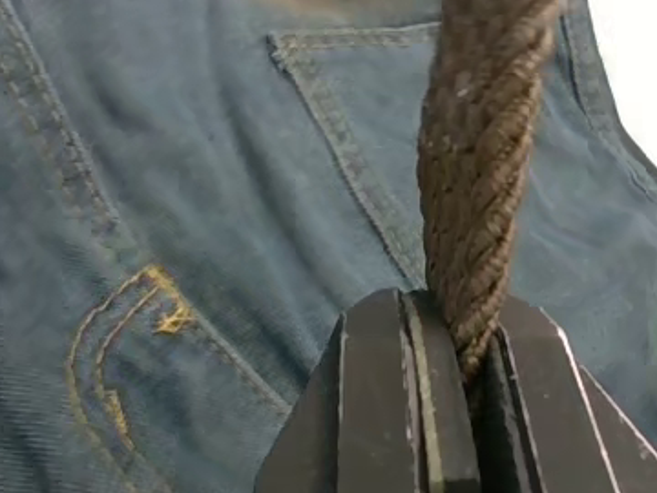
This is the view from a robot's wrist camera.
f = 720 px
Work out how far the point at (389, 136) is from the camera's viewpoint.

23.5 centimetres.

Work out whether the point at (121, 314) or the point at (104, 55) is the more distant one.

The point at (104, 55) is further away.

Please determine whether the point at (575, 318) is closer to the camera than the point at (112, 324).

No.

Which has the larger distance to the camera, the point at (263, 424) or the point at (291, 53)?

the point at (291, 53)

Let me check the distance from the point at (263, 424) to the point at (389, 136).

Roughly 10.9 centimetres in a straight line.

